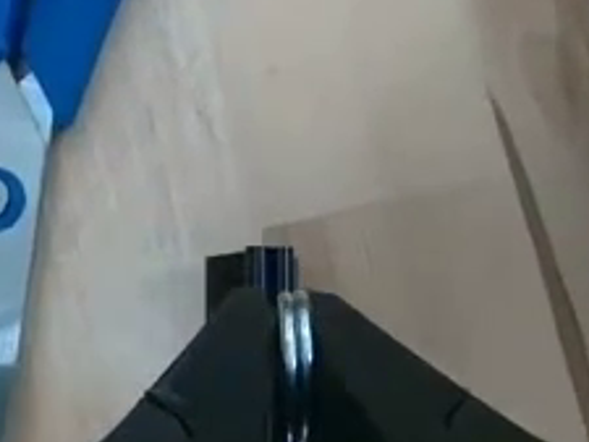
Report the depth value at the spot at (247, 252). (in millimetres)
142 mm.
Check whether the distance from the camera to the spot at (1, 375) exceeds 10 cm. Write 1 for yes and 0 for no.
1
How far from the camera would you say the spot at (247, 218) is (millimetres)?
150 mm.
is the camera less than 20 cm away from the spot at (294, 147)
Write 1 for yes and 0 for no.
1
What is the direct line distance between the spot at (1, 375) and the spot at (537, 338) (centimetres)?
9.0 cm.
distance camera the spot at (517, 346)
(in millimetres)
146 mm.
